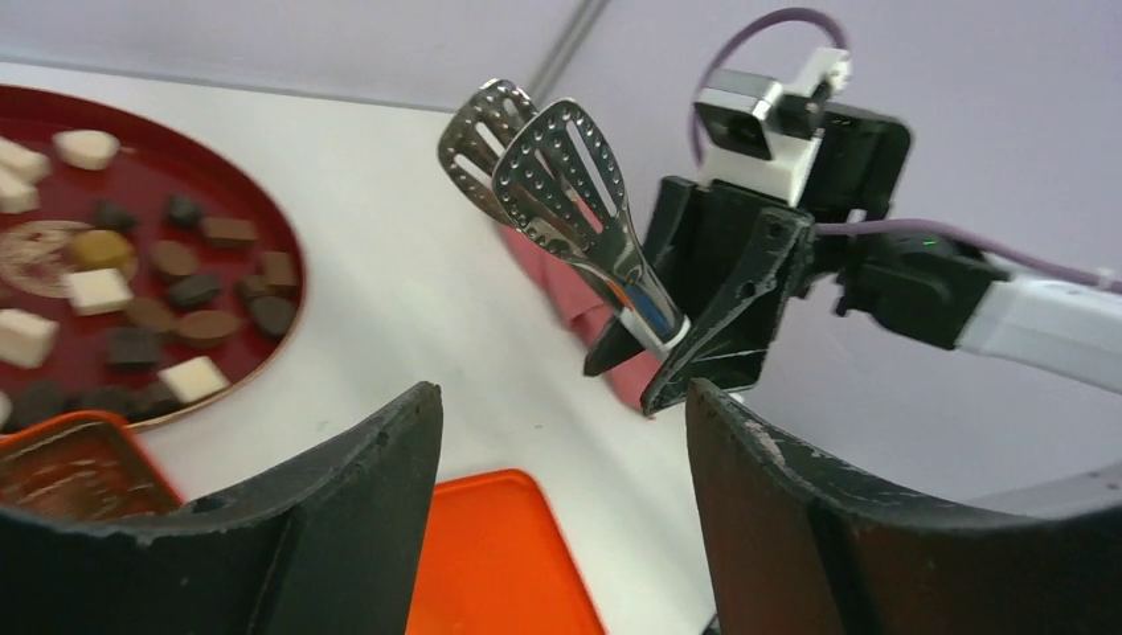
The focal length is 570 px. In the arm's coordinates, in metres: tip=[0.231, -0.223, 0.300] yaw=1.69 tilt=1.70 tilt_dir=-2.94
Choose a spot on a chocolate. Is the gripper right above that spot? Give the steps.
Chocolate: at (196, 290)
Where the gripper would land: below the image
Gap right in the image ≈ -0.148 m
Gap up in the image ≈ 0.223 m
Image right, in the arm's axes = (cos(yaw), sin(yaw)) = (cos(1.69), sin(1.69)) = (-0.119, 0.993)
Image up, in the arm's axes = (-sin(yaw), cos(yaw)) = (-0.993, -0.119)
Move = gap right × image right + gap up × image up = -0.148 × (-0.119, 0.993) + 0.223 × (-0.993, -0.119) = (-0.204, -0.174) m
New position = tip + move = (0.231, -0.223) + (-0.204, -0.174) = (0.027, -0.397) m
Distance to move = √((-0.204)² + (-0.174)²) = 0.268 m
Lined up (within 0.02 m)? 0.268 ≥ 0.02, so no
